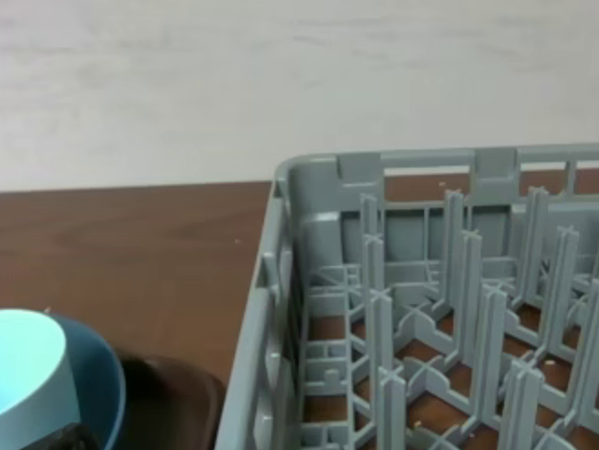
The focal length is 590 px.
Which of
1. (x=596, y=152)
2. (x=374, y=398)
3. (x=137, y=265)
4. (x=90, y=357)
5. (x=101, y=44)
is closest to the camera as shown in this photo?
(x=374, y=398)

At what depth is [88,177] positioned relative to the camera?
642 mm

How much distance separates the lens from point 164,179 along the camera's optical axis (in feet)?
2.093

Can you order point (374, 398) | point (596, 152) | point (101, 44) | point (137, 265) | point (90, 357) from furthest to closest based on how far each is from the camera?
point (101, 44) > point (137, 265) > point (596, 152) > point (90, 357) > point (374, 398)

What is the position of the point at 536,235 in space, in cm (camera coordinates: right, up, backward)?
(16.8, -0.8, -40.2)

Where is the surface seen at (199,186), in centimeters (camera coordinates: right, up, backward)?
(-10.0, 3.8, -63.0)

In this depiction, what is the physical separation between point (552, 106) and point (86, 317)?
0.468 metres

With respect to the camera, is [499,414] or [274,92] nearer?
[499,414]

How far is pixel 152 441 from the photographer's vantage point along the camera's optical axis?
0.321m

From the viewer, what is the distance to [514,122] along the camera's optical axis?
0.588 m

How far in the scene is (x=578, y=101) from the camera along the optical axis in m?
0.572

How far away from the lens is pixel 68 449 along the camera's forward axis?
89 mm

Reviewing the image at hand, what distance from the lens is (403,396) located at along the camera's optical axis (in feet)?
0.749

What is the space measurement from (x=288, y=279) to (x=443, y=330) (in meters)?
0.119

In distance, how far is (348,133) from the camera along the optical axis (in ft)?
1.981

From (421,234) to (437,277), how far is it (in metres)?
0.033

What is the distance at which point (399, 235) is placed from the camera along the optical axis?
417 millimetres

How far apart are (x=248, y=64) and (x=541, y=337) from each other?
0.376 meters

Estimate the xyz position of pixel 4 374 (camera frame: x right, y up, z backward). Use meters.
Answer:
(-0.135, -0.070, -0.288)

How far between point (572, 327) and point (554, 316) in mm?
38

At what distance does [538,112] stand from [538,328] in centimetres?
29.1

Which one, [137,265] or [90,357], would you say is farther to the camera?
[137,265]

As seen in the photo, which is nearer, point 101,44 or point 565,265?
point 565,265
